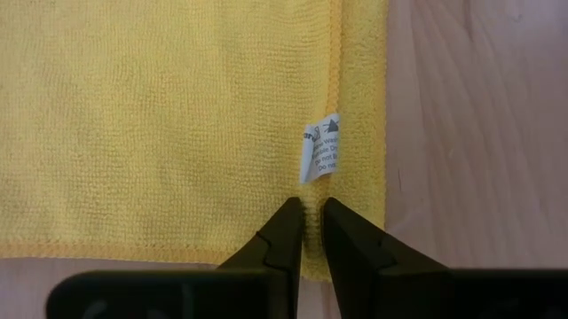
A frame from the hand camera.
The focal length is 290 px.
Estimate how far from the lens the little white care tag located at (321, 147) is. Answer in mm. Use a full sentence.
Along the camera's viewing axis, the little white care tag located at (321, 147) is 112 millimeters out.
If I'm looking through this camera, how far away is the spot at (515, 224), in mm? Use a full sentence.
Along the camera's viewing axis, the spot at (515, 224) is 114 millimeters out.
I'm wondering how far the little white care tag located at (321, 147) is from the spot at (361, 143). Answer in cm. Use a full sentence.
The actual distance between the spot at (361, 143) and the little white care tag located at (321, 147) is close to 1.7 centimeters.
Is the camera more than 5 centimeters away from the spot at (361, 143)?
Yes
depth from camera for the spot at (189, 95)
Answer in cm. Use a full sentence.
From where the picture was taken, the spot at (189, 95) is about 11.7 centimeters away.
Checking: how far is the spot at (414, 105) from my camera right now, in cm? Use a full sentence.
The spot at (414, 105) lies at roughly 11.7 centimeters from the camera.
